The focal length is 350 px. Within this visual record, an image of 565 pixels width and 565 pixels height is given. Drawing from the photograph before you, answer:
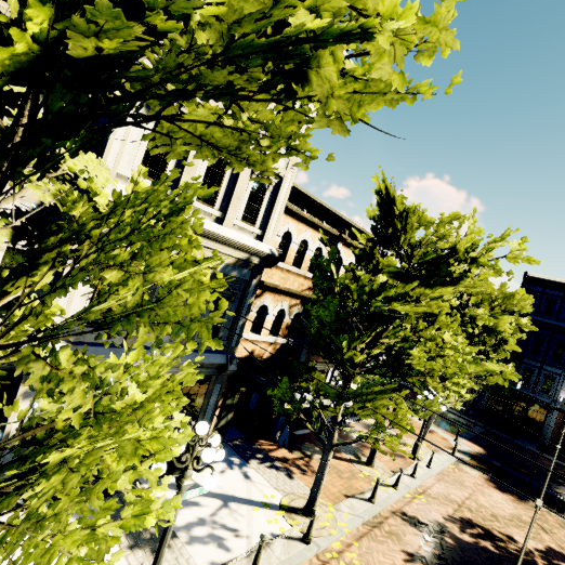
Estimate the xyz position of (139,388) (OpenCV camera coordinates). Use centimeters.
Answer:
(-189, 140, 475)

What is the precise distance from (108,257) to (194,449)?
3.89 metres

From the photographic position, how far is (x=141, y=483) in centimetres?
995

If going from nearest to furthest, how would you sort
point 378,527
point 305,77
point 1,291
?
point 305,77 < point 1,291 < point 378,527

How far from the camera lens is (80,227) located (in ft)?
17.2

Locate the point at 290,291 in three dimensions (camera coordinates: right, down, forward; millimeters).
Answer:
(340, 343, 13160)

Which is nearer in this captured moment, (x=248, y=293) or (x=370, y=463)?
(x=248, y=293)

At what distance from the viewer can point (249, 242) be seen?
10.7m

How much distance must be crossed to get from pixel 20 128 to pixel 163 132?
1.30m

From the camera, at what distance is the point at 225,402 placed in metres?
12.8

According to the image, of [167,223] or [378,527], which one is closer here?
[167,223]

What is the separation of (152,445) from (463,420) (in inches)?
1227

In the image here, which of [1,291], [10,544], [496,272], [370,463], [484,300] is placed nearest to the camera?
[10,544]

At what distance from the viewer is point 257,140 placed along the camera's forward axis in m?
3.99

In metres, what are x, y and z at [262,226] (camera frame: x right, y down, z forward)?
(-0.62, -1.83, 11.36)

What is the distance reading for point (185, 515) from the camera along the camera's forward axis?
363 inches

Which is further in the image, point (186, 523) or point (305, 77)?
point (186, 523)

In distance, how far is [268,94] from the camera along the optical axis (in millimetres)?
3313

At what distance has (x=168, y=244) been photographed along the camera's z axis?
4414mm

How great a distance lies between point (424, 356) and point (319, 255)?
6364 mm

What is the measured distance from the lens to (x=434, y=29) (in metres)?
2.74

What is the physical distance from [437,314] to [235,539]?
7984 mm

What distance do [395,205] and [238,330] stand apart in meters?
6.26
